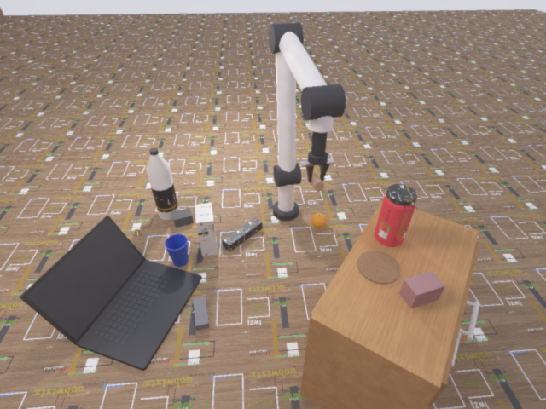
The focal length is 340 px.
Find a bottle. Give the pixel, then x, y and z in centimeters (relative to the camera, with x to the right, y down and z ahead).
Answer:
(161, 185), at (-43.1, -7.4, 132.1)

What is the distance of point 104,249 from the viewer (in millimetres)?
1119

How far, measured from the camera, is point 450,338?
642 mm

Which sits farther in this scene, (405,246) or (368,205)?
(368,205)

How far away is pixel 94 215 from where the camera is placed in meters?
1.454

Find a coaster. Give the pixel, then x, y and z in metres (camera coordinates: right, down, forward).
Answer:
(379, 267), at (0.239, 0.141, 0.770)

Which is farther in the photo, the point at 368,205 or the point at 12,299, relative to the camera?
the point at 368,205

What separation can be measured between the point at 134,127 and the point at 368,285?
182.8 centimetres

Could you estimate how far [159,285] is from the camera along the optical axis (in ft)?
3.801

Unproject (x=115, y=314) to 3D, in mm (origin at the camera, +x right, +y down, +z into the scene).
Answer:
(-493, 346, 1069)

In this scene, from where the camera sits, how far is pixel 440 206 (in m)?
1.510

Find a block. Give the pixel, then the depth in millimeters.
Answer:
(421,290), 671 millimeters

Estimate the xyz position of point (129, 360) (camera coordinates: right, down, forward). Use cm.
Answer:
(-40.4, 43.7, 96.0)

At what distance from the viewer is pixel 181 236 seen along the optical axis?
48.21 inches

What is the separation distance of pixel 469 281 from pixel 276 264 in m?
0.645

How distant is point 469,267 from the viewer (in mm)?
775

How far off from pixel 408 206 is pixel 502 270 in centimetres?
76.2

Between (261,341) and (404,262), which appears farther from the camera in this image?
(261,341)

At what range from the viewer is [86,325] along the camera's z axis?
3.371 feet

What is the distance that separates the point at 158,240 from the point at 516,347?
4.086ft
